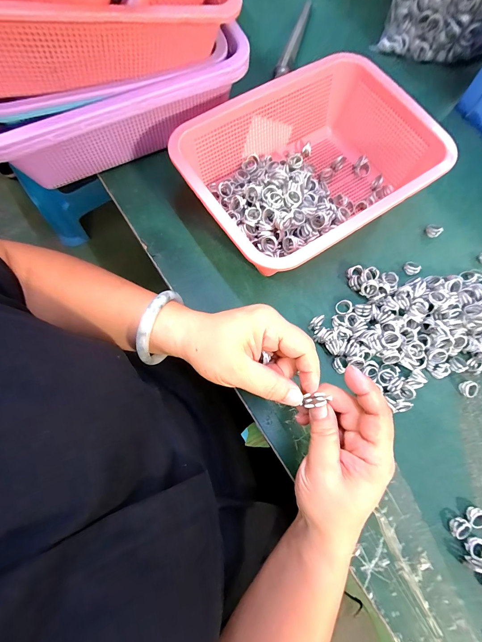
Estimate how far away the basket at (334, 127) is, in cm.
32.8
